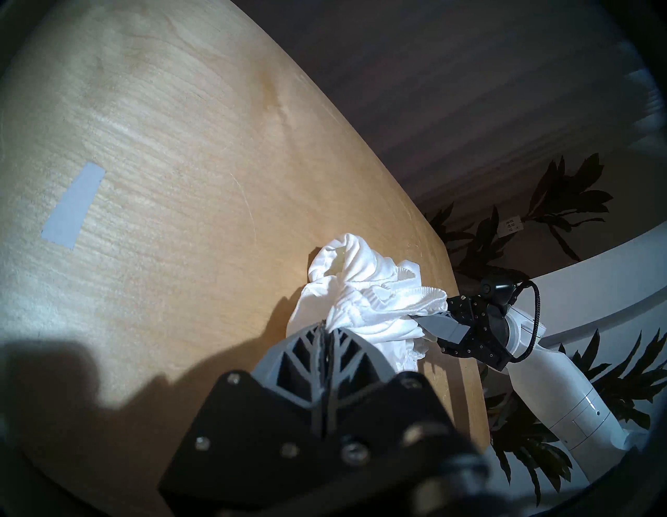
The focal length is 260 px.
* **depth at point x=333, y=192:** 0.297 meters.
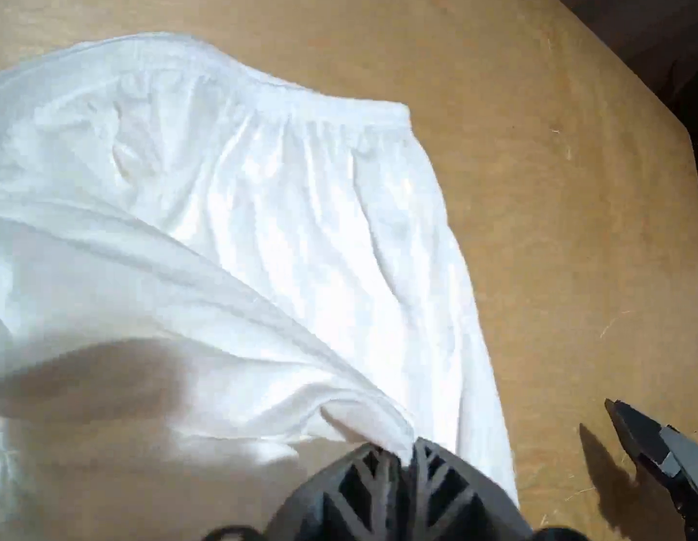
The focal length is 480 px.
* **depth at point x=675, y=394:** 0.401 meters.
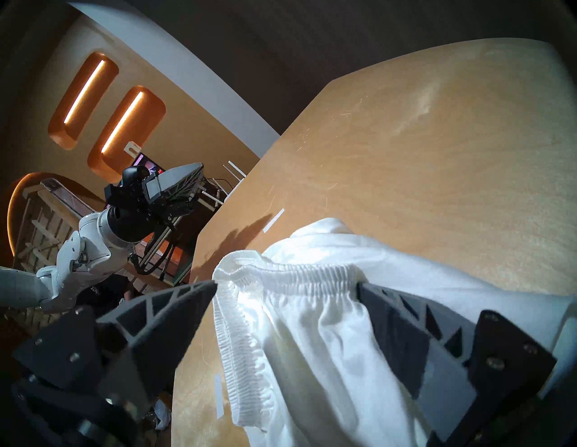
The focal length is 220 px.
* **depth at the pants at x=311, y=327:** 0.118 meters.
